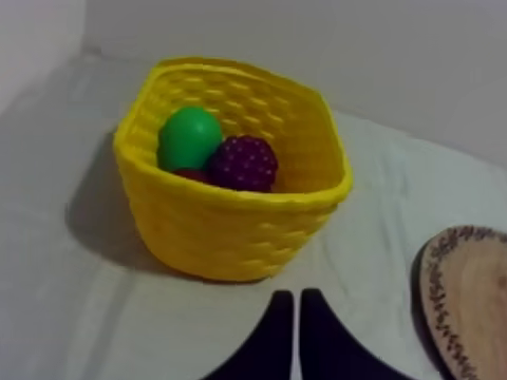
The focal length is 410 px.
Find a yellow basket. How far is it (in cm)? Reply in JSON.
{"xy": [226, 234], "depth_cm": 27.6}
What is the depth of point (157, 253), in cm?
31.1
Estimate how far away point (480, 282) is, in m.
0.410
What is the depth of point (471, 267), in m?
0.424
